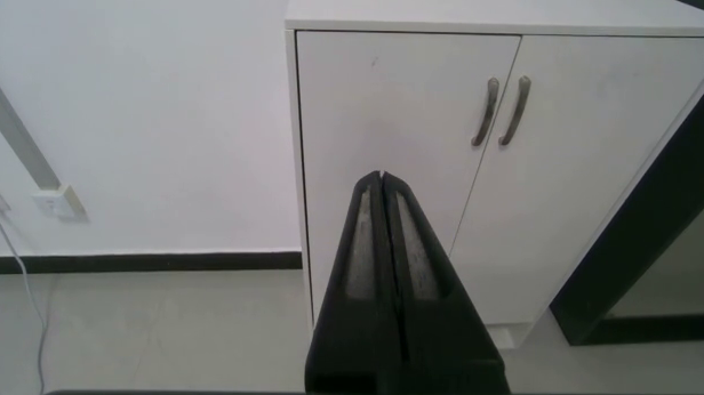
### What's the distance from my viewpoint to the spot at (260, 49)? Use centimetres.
About 60 cm.

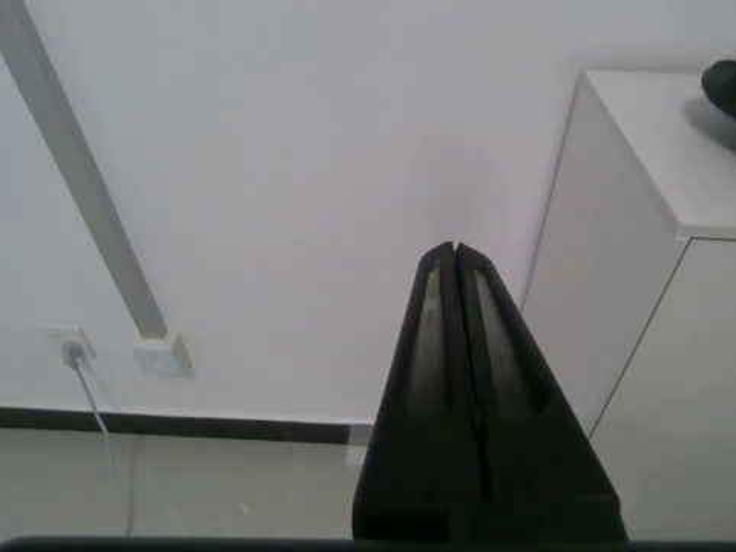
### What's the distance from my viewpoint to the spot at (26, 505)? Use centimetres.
About 88 cm.

